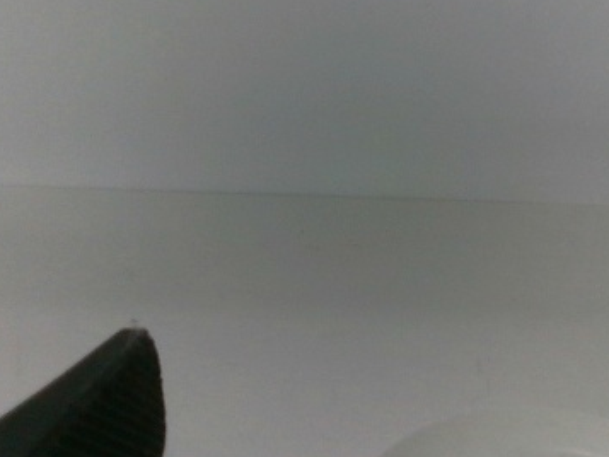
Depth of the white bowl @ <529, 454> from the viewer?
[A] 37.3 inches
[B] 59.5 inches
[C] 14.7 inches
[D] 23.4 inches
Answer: C
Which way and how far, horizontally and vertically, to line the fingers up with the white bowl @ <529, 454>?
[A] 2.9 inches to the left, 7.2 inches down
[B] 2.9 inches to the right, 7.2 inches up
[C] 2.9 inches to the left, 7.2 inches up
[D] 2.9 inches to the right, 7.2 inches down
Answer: D
